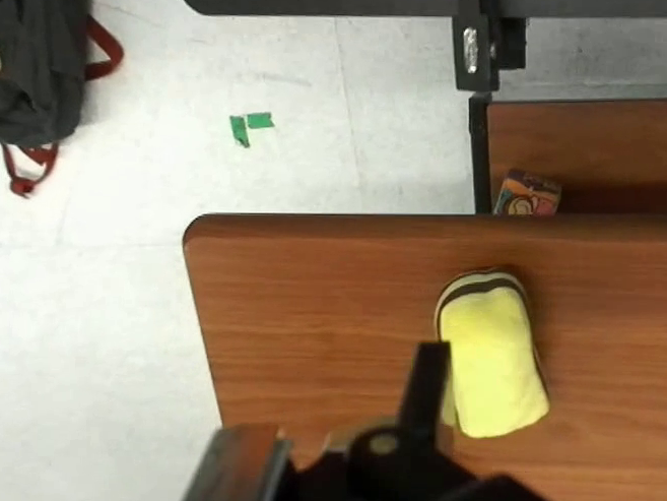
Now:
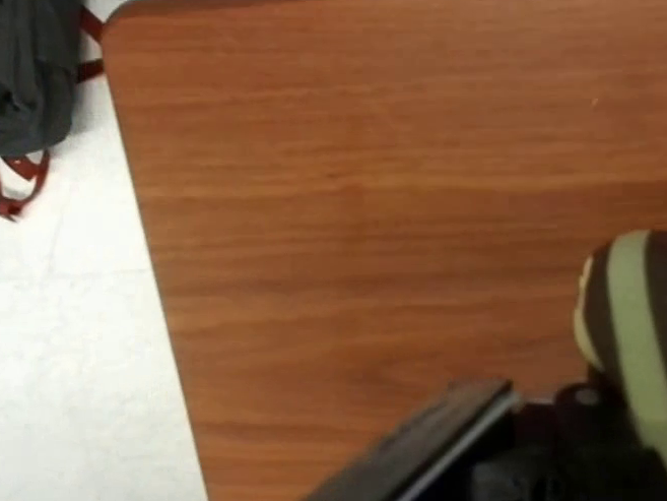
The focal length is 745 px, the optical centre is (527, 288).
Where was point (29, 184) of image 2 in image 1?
[41, 167]
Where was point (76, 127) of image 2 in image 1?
[83, 120]
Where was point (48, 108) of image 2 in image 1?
[61, 110]
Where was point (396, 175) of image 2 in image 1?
[351, 328]
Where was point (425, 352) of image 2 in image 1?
[368, 419]
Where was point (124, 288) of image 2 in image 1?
[126, 259]
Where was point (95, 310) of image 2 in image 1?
[100, 277]
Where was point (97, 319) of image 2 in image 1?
[102, 285]
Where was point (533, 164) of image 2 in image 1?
[427, 328]
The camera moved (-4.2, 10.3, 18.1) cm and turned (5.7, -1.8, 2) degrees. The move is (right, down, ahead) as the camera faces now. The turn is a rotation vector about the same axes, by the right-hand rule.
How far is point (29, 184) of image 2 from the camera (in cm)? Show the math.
Match in image 1: (41, 167)
Lens distortion: small
With the camera's turn undone = (41, 167) rotated by (-5.7, 1.8, -2) degrees = (76, 260)
Disparity in y = 260 − 184 = 76 px
Pixels from centre = 260 − 288 = -28 px
Depth = (focal length × move down − pixels from centre × move ahead) / disparity = (745 × 10.3 − (-28) × 18.1) / 76 = (7673.5 − (-506.8)) / 76 = 8180.3 / 76 = 107.6 cm
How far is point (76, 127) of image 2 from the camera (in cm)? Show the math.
Match in image 1: (83, 120)
Lens distortion: small
With the camera's turn undone = (83, 120) rotated by (-5.7, 1.8, -2) degrees = (117, 213)
Disparity in y = 213 − 127 = 86 px
Pixels from centre = 213 − 288 = -75 px
Depth = (focal length × move down − pixels from centre × move ahead) / disparity = (745 × 10.3 − (-75) × 18.1) / 86 = (7673.5 − (-1357.5)) / 86 = 9031 / 86 = 105.0 cm
